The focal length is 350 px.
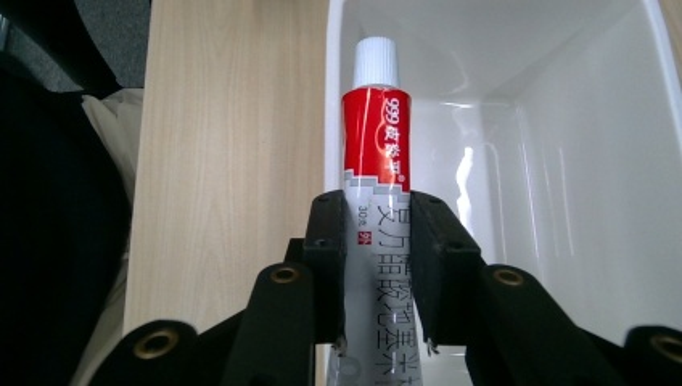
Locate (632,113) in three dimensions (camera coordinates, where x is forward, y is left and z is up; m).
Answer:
(0.208, -0.175, 0.048)

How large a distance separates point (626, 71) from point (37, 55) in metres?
1.383

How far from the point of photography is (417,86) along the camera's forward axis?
0.292 metres

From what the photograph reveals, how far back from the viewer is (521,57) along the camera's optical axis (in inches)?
10.26

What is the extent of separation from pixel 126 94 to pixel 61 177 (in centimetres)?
13.4

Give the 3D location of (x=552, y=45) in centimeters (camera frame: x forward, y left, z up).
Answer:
(24.8, -15.2, 10.5)

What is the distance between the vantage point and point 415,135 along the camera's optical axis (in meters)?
0.306

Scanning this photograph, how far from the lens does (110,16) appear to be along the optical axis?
1.064 m

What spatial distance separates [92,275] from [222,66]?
0.780 feet

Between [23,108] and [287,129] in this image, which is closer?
[287,129]

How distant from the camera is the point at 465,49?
0.833 ft

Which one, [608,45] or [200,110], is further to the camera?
[200,110]

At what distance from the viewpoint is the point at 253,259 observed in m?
0.286

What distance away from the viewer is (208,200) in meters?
0.296

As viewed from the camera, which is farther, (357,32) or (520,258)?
(520,258)

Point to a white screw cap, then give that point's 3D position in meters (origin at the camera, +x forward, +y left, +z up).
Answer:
(375, 63), at (0.098, -0.010, 0.036)

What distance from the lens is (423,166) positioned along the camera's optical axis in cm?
30.0

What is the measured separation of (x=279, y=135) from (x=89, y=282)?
0.770 feet
